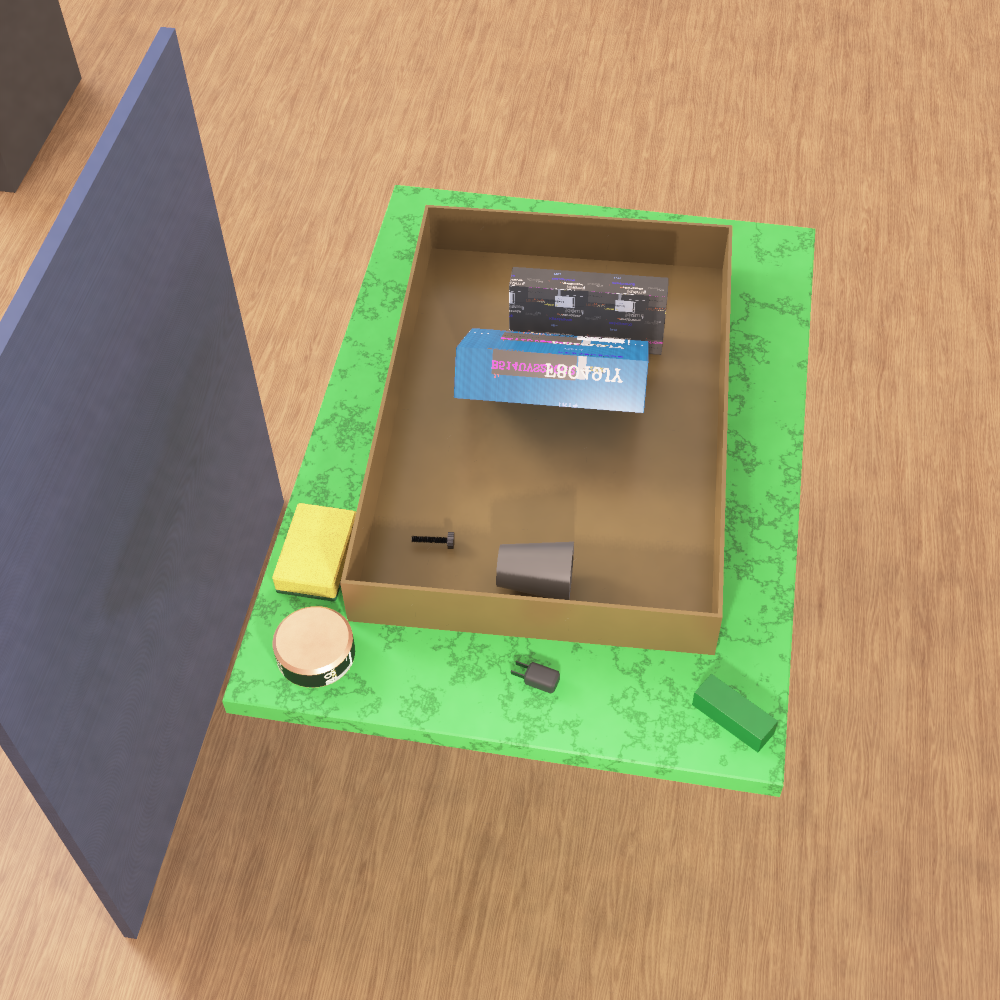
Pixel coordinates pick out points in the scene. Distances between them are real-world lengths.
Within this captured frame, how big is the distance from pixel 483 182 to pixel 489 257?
1.399 meters

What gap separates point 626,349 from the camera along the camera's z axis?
163.6 cm

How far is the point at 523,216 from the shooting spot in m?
1.817

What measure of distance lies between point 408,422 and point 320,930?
0.901m

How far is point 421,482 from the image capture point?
1.638 metres

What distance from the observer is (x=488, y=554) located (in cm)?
157.4

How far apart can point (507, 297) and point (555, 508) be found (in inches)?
13.78

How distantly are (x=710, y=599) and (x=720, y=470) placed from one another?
150 mm

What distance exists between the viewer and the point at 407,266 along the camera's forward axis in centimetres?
186.5

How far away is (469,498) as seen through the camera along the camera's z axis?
5.325ft

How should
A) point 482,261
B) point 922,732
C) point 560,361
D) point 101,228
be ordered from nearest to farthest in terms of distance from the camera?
point 560,361 < point 101,228 < point 482,261 < point 922,732

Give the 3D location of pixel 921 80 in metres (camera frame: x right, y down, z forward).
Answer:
(1.033, -1.028, 3.412)

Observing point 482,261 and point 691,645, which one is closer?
point 691,645

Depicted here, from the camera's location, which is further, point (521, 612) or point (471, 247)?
point (471, 247)

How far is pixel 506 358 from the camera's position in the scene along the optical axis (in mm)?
1583

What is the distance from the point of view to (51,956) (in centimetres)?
213.3

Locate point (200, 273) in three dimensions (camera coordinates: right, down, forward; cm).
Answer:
(-44.0, -33.3, 204.7)

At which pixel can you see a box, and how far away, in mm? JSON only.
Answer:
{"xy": [589, 305], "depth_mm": 1708}
